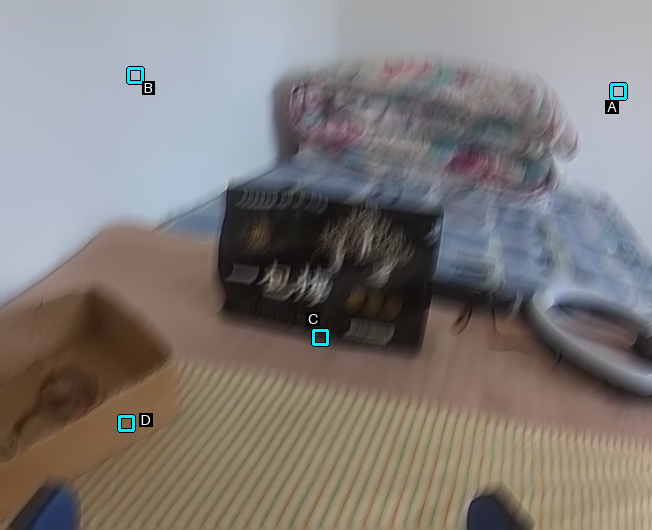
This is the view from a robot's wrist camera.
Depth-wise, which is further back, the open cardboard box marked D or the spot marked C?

Of the open cardboard box marked D and the spot marked C, the camera is farther from the spot marked C.

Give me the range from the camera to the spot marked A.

In this image, the depth of the spot marked A is roughly 130.2 cm.

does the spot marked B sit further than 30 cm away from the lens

Yes

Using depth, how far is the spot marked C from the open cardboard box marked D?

The 3D distance between the spot marked C and the open cardboard box marked D comes to 23.8 cm.

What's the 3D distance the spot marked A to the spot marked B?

In the real scene, the spot marked A and the spot marked B are separated by 147.3 cm, point to point.

